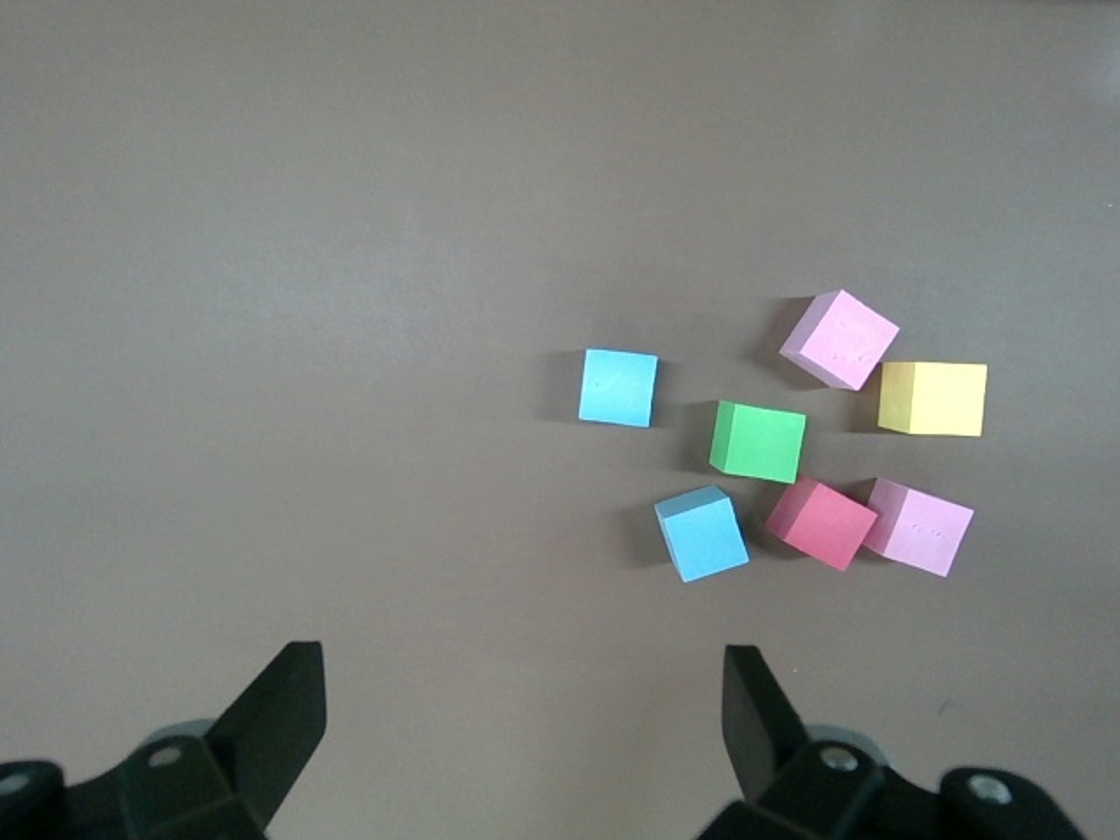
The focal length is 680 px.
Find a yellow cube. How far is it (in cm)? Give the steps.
Position in the image: (928, 398)
Opposite edges: (931, 434), (934, 363)
Size in pixels = sqrt((934 - 931)^2 + (434 - 363)^2) = 71 px
Physical size: about 6.0 cm
Depth = focal length * physical size / size in pixels = 680 * 6.0 / 71 = 57.5 cm
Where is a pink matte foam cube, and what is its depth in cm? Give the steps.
Position in the image: (842, 336)
Opposite edges: (816, 376), (863, 304)
Size in pixels = sqrt((863 - 816)^2 + (376 - 304)^2) = 86 px
Physical size: about 7.0 cm
Depth = focal length * physical size / size in pixels = 680 * 7.0 / 86 = 55.3 cm
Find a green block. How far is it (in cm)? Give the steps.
Position in the image: (756, 441)
Opposite edges: (715, 435), (799, 449)
Size in pixels = sqrt((799 - 715)^2 + (449 - 435)^2) = 85 px
Physical size: about 7.1 cm
Depth = focal length * physical size / size in pixels = 680 * 7.1 / 85 = 56.8 cm
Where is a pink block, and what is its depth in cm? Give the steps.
Position in the image: (919, 529)
Opposite edges: (901, 562), (925, 494)
Size in pixels = sqrt((925 - 901)^2 + (562 - 494)^2) = 72 px
Physical size: about 6.2 cm
Depth = focal length * physical size / size in pixels = 680 * 6.2 / 72 = 58.6 cm
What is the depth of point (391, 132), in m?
0.61
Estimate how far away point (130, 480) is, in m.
0.64
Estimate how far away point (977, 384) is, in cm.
56.6
